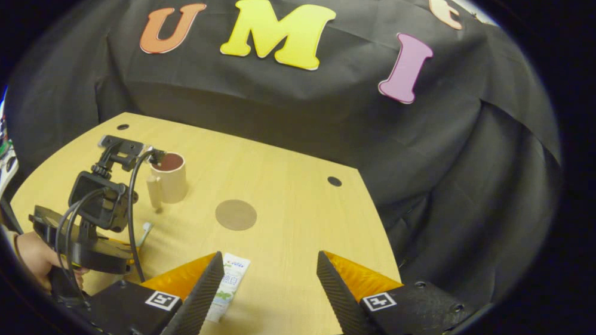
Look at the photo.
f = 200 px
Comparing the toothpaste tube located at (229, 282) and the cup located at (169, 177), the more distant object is the cup.
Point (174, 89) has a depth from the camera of 61.1 cm.
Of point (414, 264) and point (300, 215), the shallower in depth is point (300, 215).
